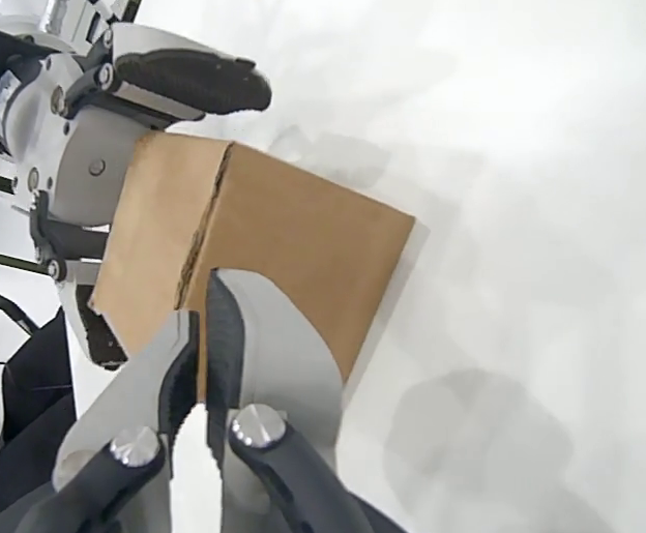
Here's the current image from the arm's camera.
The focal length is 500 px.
is the spot at (443, 389) nearer to camera compared to the spot at (390, 300)
Options: Yes | No
-> Yes
is the spot at (184, 350) nearer to camera compared to the spot at (462, 531)
Options: No | Yes
-> Yes
is the spot at (204, 453) nearer to camera compared to the spot at (637, 7)
Options: No | Yes
-> No
How far is the spot at (390, 300) to the spot at (551, 338)?
Options: 34 mm | 59 mm
-> 59 mm
Give me the depth of the spot at (551, 338).
Options: 146 mm | 278 mm
-> 146 mm
